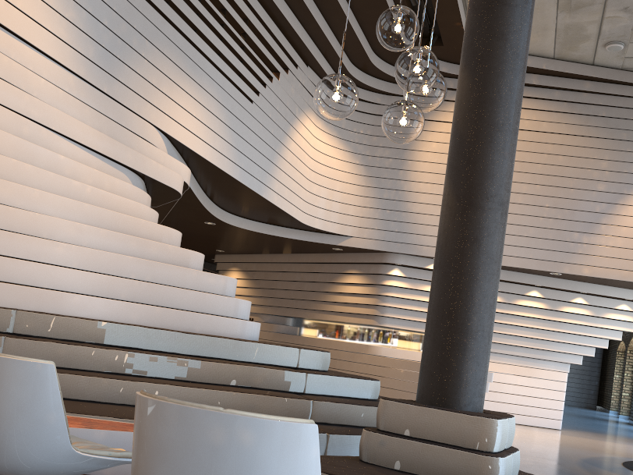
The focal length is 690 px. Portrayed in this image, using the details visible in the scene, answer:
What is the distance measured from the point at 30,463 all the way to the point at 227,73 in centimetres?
651

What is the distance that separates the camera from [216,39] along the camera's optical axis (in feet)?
26.4

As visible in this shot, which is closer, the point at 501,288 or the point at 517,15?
the point at 517,15

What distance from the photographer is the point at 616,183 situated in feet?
38.5

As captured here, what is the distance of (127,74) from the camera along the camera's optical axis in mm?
6443

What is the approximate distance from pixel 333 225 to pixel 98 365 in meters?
7.52

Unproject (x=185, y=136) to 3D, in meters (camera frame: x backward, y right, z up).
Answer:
(-7.51, -1.42, 1.07)

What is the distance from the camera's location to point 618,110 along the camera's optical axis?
11921 millimetres

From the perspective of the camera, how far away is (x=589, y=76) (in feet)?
38.8

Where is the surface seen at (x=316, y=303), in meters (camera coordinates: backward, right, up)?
(-13.49, 0.01, -1.29)

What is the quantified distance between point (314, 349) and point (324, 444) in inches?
48.6

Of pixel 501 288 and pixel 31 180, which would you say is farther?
pixel 501 288

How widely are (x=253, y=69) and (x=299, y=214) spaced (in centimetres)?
278

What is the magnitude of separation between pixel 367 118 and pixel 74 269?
8.02 m

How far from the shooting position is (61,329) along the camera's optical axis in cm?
468

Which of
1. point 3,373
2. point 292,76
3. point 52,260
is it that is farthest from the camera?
point 292,76

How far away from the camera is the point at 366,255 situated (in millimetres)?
12377

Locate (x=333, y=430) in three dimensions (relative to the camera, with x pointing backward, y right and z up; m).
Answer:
(-4.79, 0.12, -1.37)

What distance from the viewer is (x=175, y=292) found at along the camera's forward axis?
551 centimetres

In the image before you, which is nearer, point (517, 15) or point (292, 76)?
point (517, 15)

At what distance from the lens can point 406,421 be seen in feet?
11.9

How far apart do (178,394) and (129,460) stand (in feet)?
6.08

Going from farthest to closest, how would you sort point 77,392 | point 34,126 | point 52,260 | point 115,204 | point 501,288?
point 501,288
point 115,204
point 34,126
point 52,260
point 77,392
